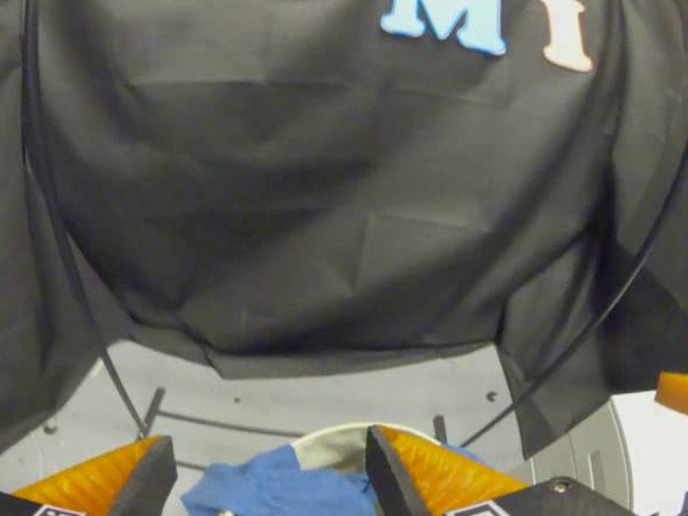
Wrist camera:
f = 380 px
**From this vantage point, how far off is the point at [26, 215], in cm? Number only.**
69.0

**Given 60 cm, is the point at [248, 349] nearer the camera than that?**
nope

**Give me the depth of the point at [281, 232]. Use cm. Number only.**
90.8

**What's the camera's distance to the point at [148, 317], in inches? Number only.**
43.2

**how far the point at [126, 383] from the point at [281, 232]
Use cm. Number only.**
80.1

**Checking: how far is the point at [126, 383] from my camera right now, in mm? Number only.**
1035

